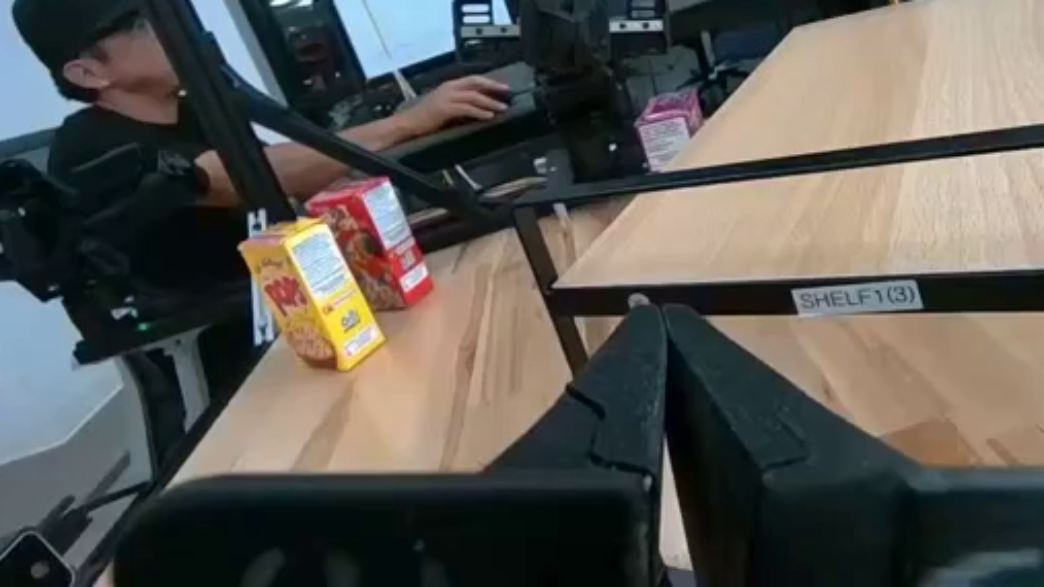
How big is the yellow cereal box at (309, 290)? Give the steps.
Actual size ≈ 13.1 cm
Edges: (278, 227), (349, 369)
Size in pixels = √((349 − 278)² + (369 − 227)²) = 159 px
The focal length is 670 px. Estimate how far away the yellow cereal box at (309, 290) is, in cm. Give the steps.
Depth = focal length × actual size ÷ size in pixels = 670 × 13.1 ÷ 159 = 55.2 cm
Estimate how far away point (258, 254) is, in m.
0.55
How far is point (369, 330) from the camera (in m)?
0.58
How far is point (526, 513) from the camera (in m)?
0.03
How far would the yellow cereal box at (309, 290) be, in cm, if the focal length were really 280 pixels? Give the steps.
Depth = focal length × actual size ÷ size in pixels = 280 × 13.1 ÷ 159 = 23.1 cm
